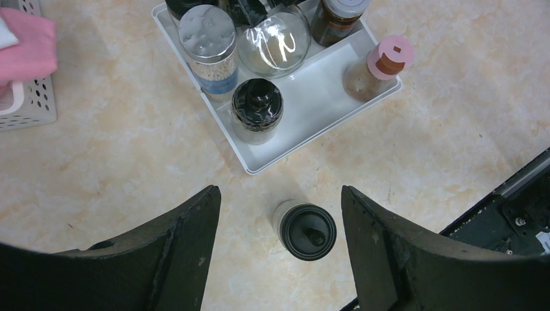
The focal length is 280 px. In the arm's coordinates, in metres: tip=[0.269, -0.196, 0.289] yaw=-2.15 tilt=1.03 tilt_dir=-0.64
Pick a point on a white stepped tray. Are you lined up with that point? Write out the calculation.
White stepped tray: pixel (320, 106)
Where the gripper would land if lowered vertically: (259, 197)
Gap right in the picture ≈ 0.093 m
Gap up in the picture ≈ 0.142 m
Picture right, in the arm's axes = (cos(yaw), sin(yaw)) = (cos(-2.15), sin(-2.15)) = (-0.547, -0.837)
Picture up, in the arm's axes = (-sin(yaw), cos(yaw)) = (0.837, -0.547)
Move = gap right · picture right + gap up · picture up = 0.093 · (-0.547, -0.837) + 0.142 · (0.837, -0.547) = (0.068, -0.156) m
Goal = tip + move = (0.269, -0.196) + (0.068, -0.156) = (0.337, -0.352) m
Distance to move = √(0.068² + (-0.156)²) = 0.170 m
Lined up (within 0.02 m)? 0.170 ≥ 0.02, so no
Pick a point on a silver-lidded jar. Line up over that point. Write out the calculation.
Silver-lidded jar: pixel (207, 27)
Where the gripper would land if lowered vertically: (259, 197)
Gap right in the picture ≈ -0.061 m
Gap up in the picture ≈ 0.166 m
Picture right, in the arm's axes = (cos(yaw), sin(yaw)) = (cos(-2.15), sin(-2.15)) = (-0.547, -0.837)
Picture up, in the arm's axes = (-sin(yaw), cos(yaw)) = (0.837, -0.547)
Move = gap right · picture right + gap up · picture up = -0.061 · (-0.547, -0.837) + 0.166 · (0.837, -0.547) = (0.172, -0.040) m
Goal = tip + move = (0.269, -0.196) + (0.172, -0.040) = (0.441, -0.236) m
Distance to move = √(0.172² + (-0.040)²) = 0.177 m
Lined up already (within 0.02 m)? 0.177 ≥ 0.02, so no
